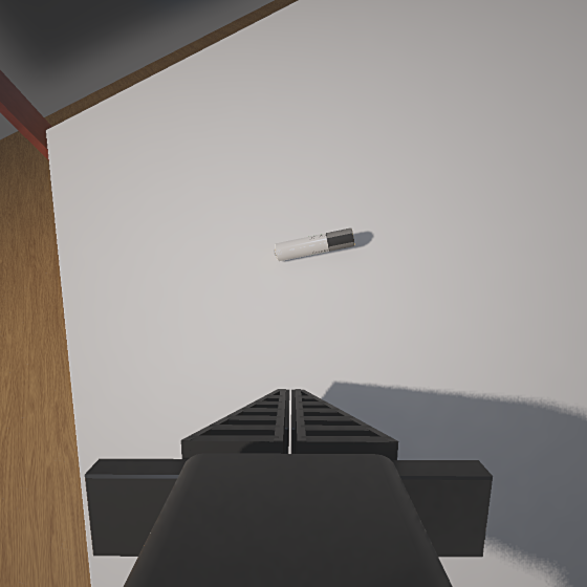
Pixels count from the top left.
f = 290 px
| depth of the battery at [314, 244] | 16.0 cm |
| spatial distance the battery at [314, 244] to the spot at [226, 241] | 6.4 cm |
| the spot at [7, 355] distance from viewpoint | 141.3 cm |
